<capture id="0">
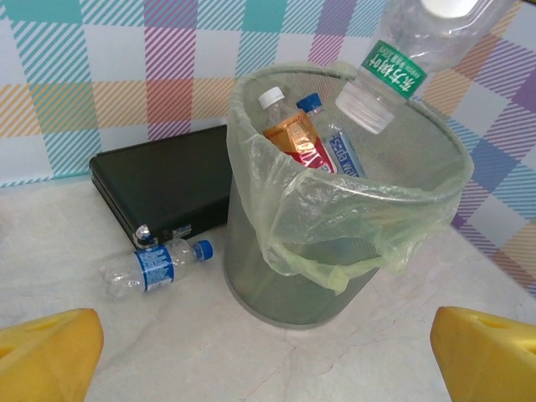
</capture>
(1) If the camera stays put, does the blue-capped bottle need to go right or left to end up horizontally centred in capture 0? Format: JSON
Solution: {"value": "right"}
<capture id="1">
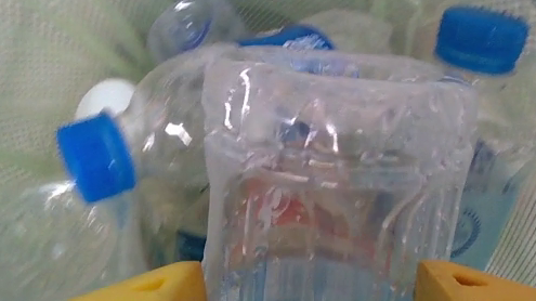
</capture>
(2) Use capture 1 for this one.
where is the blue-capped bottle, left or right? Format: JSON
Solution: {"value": "right"}
